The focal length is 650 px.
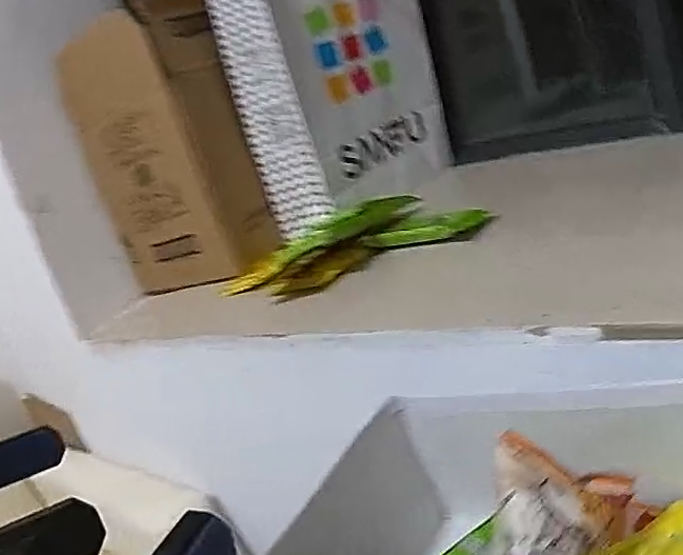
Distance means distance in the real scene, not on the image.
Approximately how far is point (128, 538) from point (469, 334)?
0.756 metres

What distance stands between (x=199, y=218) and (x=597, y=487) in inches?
26.16

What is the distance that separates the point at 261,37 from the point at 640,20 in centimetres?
50.8

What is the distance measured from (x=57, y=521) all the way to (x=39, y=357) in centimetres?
104.9

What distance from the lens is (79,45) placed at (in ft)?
2.700

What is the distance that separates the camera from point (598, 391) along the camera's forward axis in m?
0.364

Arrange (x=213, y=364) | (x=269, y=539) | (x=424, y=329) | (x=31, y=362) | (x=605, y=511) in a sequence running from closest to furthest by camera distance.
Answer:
(x=605, y=511)
(x=424, y=329)
(x=213, y=364)
(x=269, y=539)
(x=31, y=362)

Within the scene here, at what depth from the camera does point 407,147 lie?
97.3cm

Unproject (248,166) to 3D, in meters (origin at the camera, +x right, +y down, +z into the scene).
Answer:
(-0.129, -0.149, 0.871)

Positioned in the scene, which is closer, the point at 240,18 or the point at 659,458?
the point at 659,458

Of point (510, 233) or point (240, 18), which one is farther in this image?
point (240, 18)

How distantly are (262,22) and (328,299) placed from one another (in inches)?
14.97

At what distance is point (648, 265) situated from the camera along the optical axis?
46.1 centimetres

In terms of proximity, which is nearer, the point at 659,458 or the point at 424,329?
the point at 659,458

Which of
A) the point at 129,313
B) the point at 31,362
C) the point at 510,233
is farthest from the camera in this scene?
the point at 31,362

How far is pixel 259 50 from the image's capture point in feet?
2.637

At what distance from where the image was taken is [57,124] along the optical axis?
90.0 centimetres

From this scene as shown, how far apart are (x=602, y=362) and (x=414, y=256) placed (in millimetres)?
296

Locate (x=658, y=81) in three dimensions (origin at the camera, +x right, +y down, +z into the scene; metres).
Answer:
(0.428, -0.285, 0.801)

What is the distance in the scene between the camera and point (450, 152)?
1067 millimetres

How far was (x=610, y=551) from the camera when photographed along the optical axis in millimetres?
326

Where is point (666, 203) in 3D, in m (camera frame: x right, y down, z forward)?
(0.310, -0.077, 0.568)

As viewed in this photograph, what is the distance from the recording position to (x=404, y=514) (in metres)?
0.434
